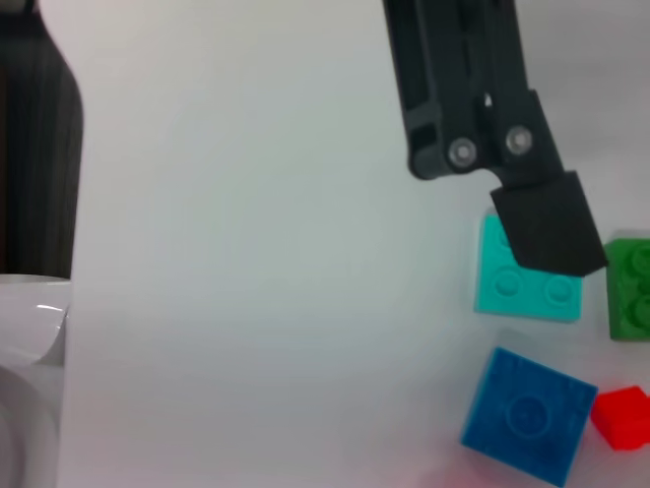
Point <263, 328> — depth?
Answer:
20.7 centimetres
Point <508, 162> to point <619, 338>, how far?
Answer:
10.9 centimetres
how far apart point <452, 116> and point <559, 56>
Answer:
13.2 centimetres
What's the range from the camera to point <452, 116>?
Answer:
11.1 centimetres
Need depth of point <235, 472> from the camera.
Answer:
19.8 centimetres
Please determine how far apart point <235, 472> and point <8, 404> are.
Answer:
50.6 centimetres
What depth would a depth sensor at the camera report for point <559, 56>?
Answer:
22.0 centimetres
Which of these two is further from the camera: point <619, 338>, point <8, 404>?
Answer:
point <8, 404>
